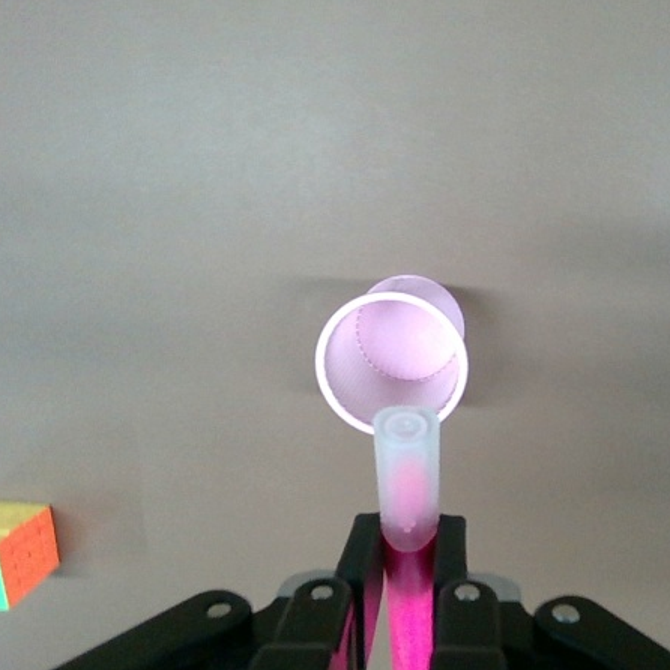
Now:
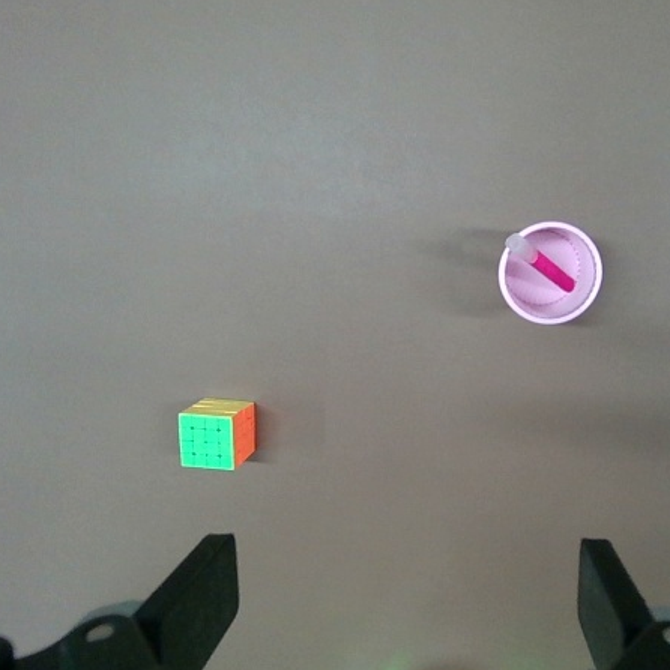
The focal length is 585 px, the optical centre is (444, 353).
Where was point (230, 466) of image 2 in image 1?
[3, 605]
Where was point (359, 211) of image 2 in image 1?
[156, 256]
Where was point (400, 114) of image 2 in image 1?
[197, 119]
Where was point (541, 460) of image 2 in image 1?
hidden
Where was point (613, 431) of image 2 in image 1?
[520, 539]
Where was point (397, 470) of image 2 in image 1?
[244, 587]
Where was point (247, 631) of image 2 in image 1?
out of view
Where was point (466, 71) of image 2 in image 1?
[285, 53]
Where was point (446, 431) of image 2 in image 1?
[302, 540]
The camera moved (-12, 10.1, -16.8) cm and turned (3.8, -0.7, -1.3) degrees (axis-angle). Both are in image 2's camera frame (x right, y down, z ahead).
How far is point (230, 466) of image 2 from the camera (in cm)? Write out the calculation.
In image 1: (3, 605)
Lens distortion: small
Without the rotation = (3, 605) rotated by (-3.8, 0.7, 1.3) degrees = (-5, 639)
Disparity in x = -5 - 230 = -235 px
Pixels from centre = -5 - 444 = -449 px
Depth = (focal length × move right - pixels from centre × move ahead) / disparity = (585 × (-12) - (-449) × (-16.8)) / (-235) = (-7020 - 7543.2) / (-235) = -14563.2 / (-235) = 62.0 cm
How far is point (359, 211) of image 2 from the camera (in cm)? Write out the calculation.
In image 1: (156, 256)
Lens distortion: small
Without the rotation = (156, 256) rotated by (-3.8, 0.7, 1.3) degrees = (169, 290)
Disparity in x = 169 - 359 = -190 px
Pixels from centre = 169 - 444 = -275 px
Depth = (focal length × move right - pixels from centre × move ahead) / disparity = (585 × (-12) - (-275) × (-16.8)) / (-190) = (-7020 - 4620) / (-190) = -11640 / (-190) = 61.3 cm
